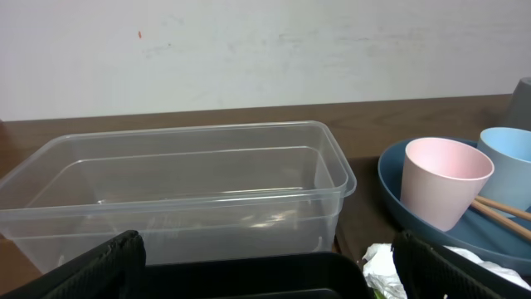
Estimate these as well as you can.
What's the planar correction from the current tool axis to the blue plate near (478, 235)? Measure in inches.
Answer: The alignment correction needed for the blue plate near (478, 235) in the gripper frame is 9.0 in to the right and 5.4 in down.
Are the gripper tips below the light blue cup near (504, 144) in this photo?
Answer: Yes.
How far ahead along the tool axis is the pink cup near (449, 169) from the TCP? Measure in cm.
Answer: The pink cup near (449, 169) is 18.3 cm ahead.
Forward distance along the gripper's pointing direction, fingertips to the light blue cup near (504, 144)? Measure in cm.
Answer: 21.0 cm or so.
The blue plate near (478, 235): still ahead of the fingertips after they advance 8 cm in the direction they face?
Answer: Yes
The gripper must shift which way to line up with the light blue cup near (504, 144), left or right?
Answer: Confirmed: right.
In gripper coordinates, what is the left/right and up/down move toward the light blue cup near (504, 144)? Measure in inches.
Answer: Shift 10.8 in to the right and 2.3 in down.
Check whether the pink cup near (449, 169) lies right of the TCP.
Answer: Yes
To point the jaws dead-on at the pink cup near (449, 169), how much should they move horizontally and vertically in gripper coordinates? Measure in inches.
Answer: Aligning the claw with the pink cup near (449, 169) in the end effector's frame takes 7.9 in to the right and 3.0 in down.
